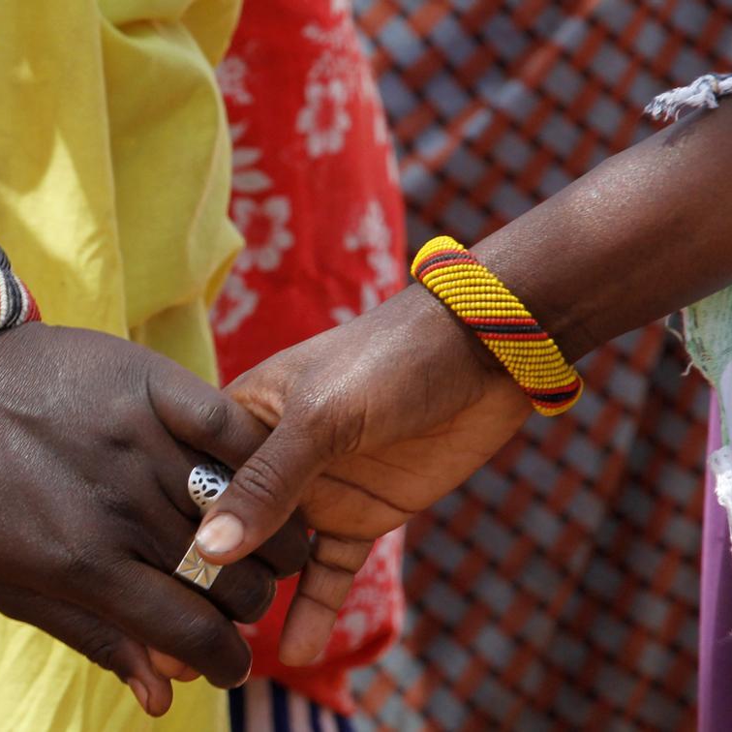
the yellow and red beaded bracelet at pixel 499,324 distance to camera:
73 centimetres.
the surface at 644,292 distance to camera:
72 centimetres.
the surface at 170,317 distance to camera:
86 centimetres.
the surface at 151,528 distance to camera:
73 centimetres.
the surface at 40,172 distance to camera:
80 centimetres.
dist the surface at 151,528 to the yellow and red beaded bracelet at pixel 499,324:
14 centimetres.
